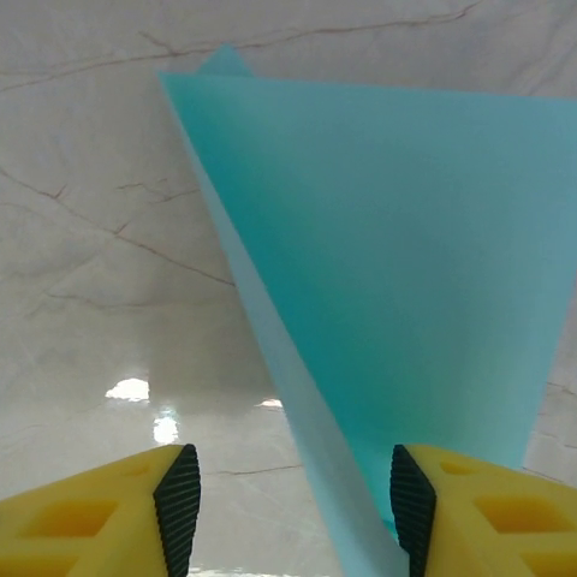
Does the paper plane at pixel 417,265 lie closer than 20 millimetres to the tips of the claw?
no

